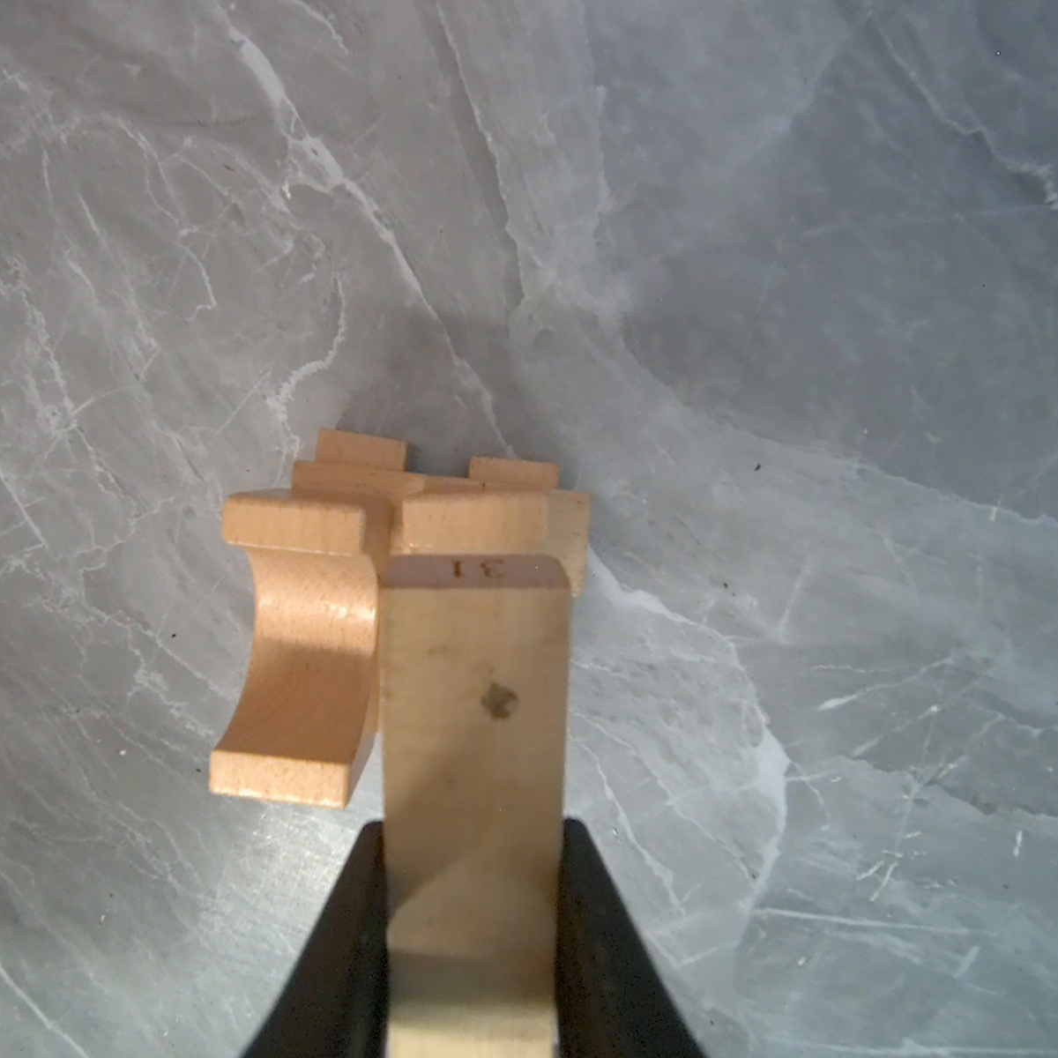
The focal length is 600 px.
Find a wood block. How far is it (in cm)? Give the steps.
Position in the image: (472, 614)
Edge pixels: (386, 806), (562, 806)
Size in pixels = 562 − 386 = 176 px
Real size ≈ 2.4 cm
Distance = focal length × real size ÷ size in pixels = 600 × 2.4 ÷ 176 = 8.2 cm
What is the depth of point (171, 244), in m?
0.17
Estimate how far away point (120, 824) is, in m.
0.19
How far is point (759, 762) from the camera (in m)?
0.18
